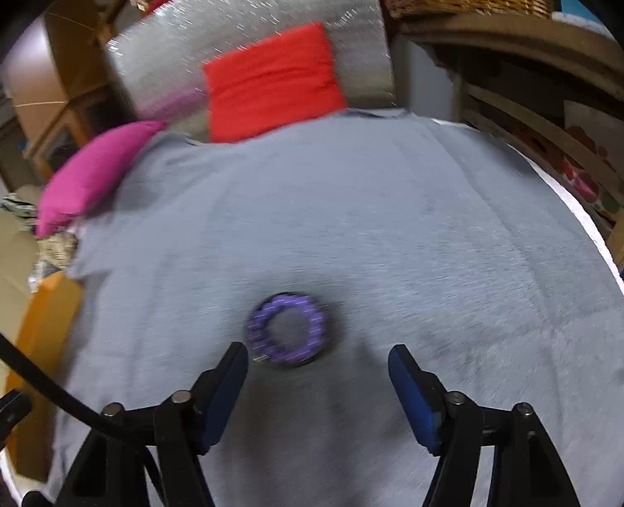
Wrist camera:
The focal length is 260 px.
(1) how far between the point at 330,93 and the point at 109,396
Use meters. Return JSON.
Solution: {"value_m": 0.772}
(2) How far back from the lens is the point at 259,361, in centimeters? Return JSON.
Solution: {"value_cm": 17.2}
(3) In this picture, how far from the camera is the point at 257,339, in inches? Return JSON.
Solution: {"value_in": 7.1}
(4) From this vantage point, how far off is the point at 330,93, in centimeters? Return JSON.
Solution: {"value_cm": 60.3}
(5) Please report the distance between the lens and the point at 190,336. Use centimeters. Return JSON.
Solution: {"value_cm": 19.9}
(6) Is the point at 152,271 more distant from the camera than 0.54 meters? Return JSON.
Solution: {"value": false}
